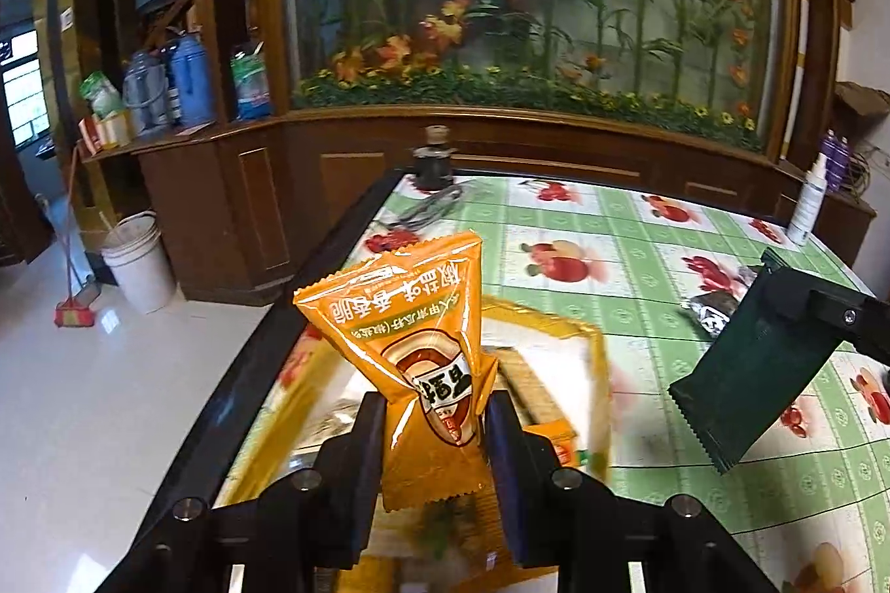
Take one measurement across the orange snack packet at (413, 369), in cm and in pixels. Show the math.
Physical size ≈ 7.7 cm
Opposite edges: (382, 253), (447, 497)
Size in pixels = √((447 - 382)² + (497 - 253)²) = 253 px
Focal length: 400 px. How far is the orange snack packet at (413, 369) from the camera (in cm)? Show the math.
Distance = focal length × physical size / size in pixels = 400 × 7.7 / 253 = 12.2 cm
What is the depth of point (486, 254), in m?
0.440
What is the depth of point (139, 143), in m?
1.146
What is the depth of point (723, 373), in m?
0.140
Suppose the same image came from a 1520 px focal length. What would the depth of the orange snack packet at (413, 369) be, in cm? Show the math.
Distance = focal length × physical size / size in pixels = 1520 × 7.7 / 253 = 46.3 cm
